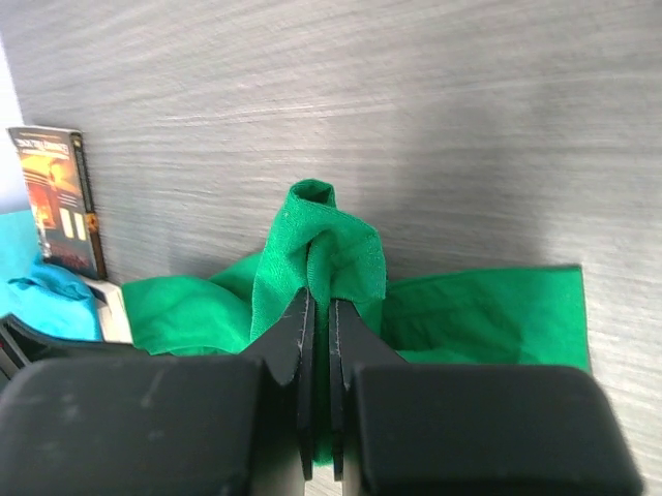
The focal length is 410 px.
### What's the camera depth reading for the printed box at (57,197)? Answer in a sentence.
From the lens, the printed box at (57,197) is about 535 mm away.

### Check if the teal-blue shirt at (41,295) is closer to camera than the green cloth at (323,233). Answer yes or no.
no

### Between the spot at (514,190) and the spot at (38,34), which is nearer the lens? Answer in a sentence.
Between the spot at (38,34) and the spot at (514,190), the one more in the foreground is the spot at (514,190).

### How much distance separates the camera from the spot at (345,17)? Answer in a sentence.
From the viewpoint of this photo, the spot at (345,17) is 255 mm away.

